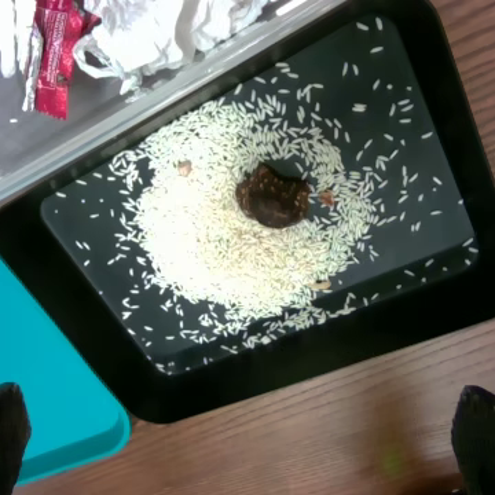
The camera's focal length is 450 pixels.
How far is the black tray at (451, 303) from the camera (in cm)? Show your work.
True span ≈ 28.0 cm
Opposite edges: (30, 290), (479, 140)
Span in the image = sqrt((479 - 30)^2 + (290 - 140)^2) = 473 px
Distance from the camera = focal length * true span / span in the image = 450 * 28.0 / 473 = 26.6 cm
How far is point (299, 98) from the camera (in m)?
0.249
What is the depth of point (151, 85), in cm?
23.5
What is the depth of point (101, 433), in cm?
39.4
